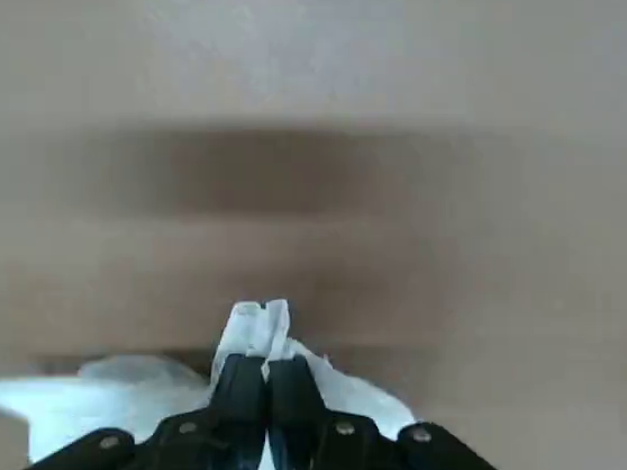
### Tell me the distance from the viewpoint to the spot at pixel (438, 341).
approx. 17.2cm

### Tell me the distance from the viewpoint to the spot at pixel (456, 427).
approx. 18.5cm

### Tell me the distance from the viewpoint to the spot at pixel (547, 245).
approx. 16.3cm

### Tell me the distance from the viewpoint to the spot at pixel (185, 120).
approx. 14.3cm

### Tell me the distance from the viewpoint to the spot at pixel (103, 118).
approx. 14.1cm

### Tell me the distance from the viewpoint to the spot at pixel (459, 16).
approx. 13.9cm

